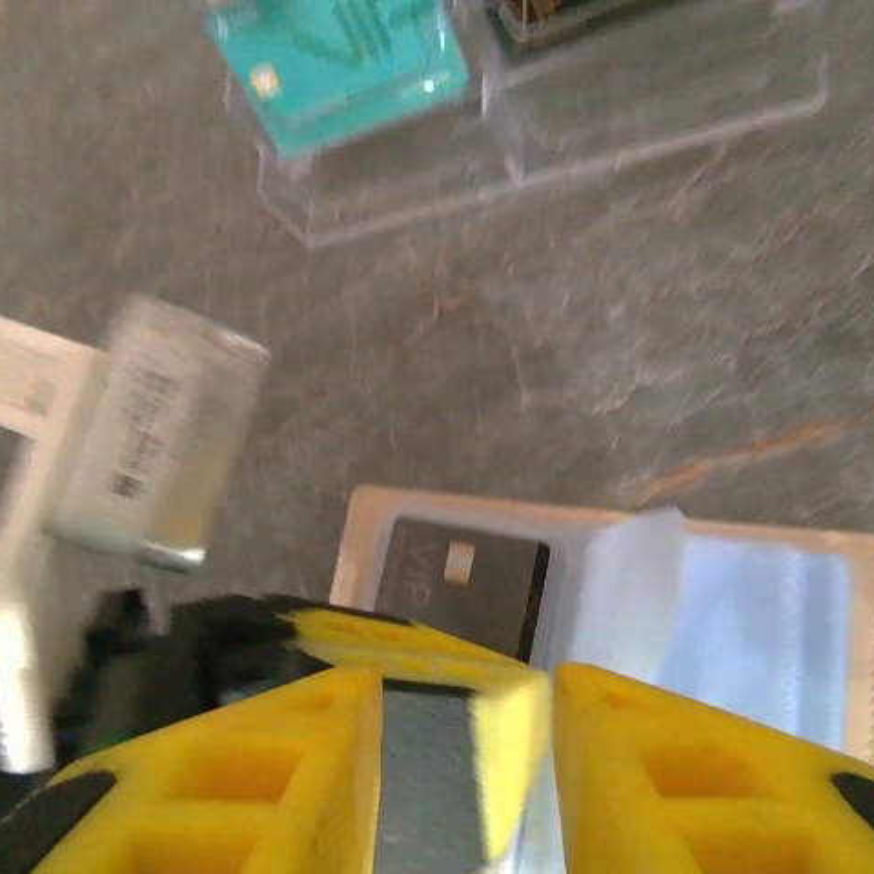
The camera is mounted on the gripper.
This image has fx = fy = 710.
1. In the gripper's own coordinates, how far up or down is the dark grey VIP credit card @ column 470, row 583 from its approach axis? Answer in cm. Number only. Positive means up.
-6
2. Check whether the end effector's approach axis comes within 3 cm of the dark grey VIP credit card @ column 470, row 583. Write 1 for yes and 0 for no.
0
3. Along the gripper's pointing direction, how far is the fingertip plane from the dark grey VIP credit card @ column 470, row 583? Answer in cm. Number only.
10
